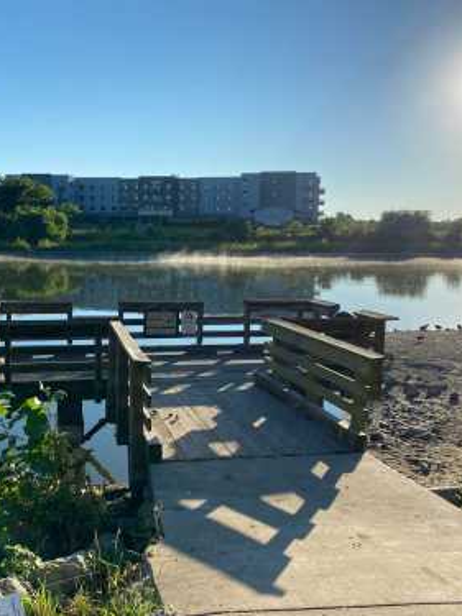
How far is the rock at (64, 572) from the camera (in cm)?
384.6
